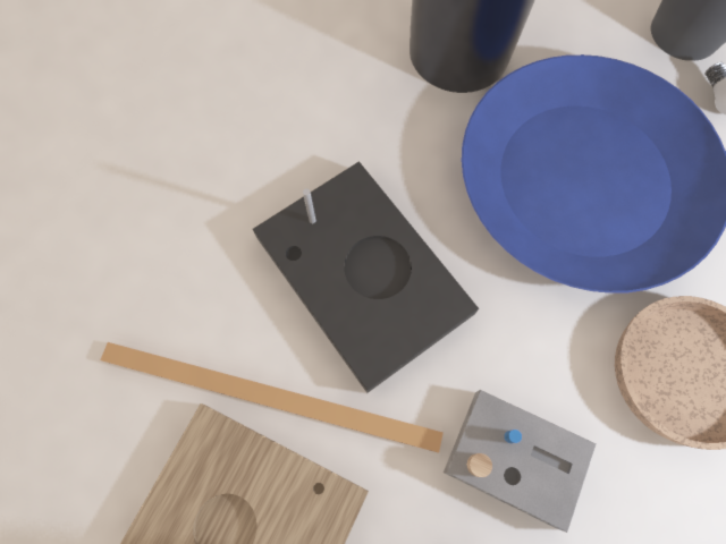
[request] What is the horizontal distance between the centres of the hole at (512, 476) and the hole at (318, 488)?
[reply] 11 centimeters.
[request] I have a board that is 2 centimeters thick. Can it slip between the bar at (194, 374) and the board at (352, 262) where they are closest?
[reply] No.
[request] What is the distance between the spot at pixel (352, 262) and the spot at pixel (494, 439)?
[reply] 14 centimeters.
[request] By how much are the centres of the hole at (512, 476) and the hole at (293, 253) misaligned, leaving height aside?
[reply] 19 centimeters.
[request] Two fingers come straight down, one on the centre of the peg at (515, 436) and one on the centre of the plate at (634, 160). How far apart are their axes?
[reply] 19 centimeters.
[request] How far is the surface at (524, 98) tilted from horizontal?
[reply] 28°.
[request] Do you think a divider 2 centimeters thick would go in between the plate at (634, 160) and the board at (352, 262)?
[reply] Yes.
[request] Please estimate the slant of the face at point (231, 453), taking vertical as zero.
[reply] 90°.
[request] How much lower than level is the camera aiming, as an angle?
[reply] 71°.
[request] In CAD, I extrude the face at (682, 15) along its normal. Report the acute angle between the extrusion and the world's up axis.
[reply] 83°.
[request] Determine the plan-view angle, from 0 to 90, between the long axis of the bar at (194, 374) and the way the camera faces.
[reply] 75°.
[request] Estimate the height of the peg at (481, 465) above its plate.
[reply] 1 centimeter.
